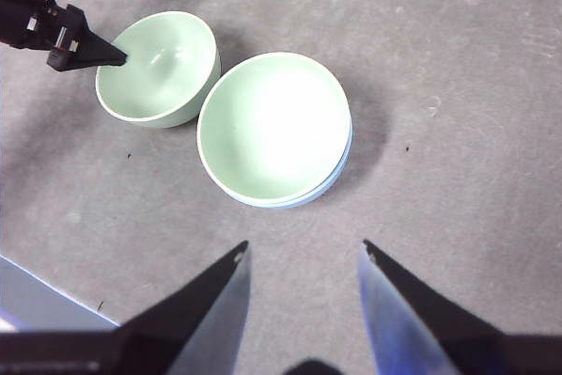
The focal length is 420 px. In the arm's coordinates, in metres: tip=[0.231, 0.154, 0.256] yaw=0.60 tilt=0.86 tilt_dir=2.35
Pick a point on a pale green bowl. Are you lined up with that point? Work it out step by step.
Pale green bowl: pixel (273, 132)
Spot straight below the gripper: (362, 334)
Offset right in the picture ≈ -0.079 m
Offset up in the picture ≈ 0.191 m
Picture right, in the arm's axes = (cos(yaw), sin(yaw)) = (cos(0.60), sin(0.60)) = (0.825, 0.565)
Picture up, in the arm's axes = (-sin(yaw), cos(yaw)) = (-0.565, 0.825)
Move = offset right × picture right + offset up × picture up = -0.079 × (0.825, 0.565) + 0.191 × (-0.565, 0.825) = (-0.173, 0.113) m
Goal = tip + move = (0.231, 0.154) + (-0.173, 0.113) = (0.058, 0.267) m
Distance to move = √((-0.173)² + 0.113²) = 0.207 m
Lined up (within 0.02 m)? 0.207 ≥ 0.02, so no
